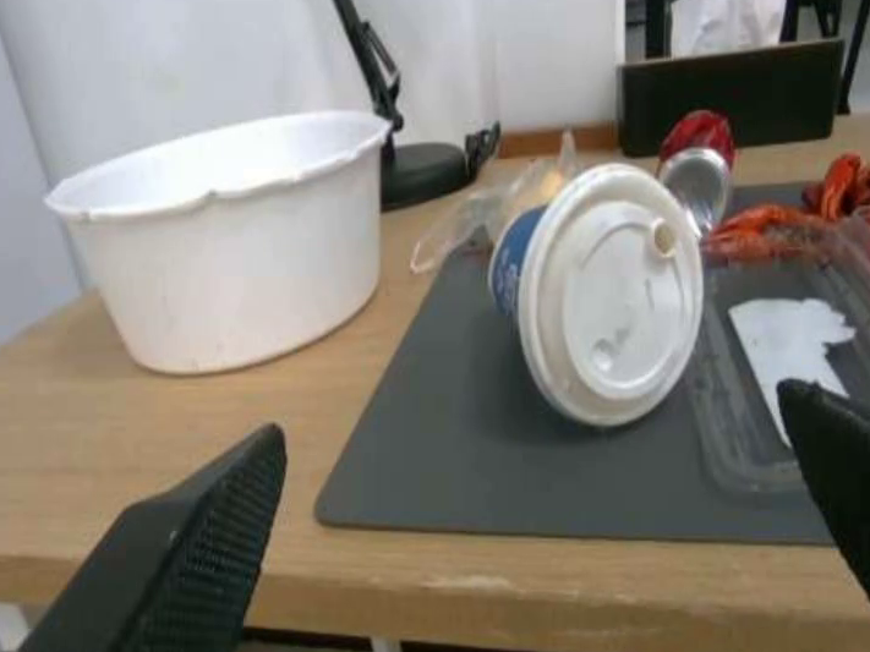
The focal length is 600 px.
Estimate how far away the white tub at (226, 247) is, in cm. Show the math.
True size ≈ 18.8 cm
Edge pixels: (94, 281), (379, 210)
Size in the image = √((379 − 94)² + (281 − 210)²) = 294 px
Depth = focal length × true size ÷ size in the image = 600 × 18.8 ÷ 294 = 38.4 cm
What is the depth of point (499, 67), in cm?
74.8
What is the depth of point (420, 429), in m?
0.310
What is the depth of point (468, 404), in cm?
32.2
